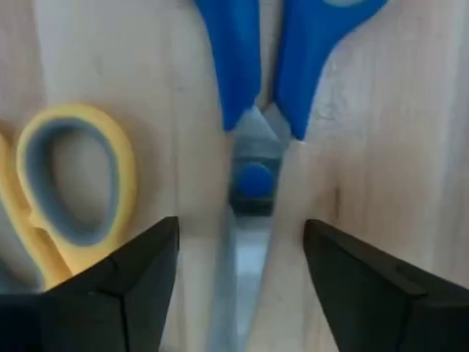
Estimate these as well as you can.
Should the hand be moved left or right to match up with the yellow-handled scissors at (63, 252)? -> left
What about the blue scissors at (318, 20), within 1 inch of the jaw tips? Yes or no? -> no
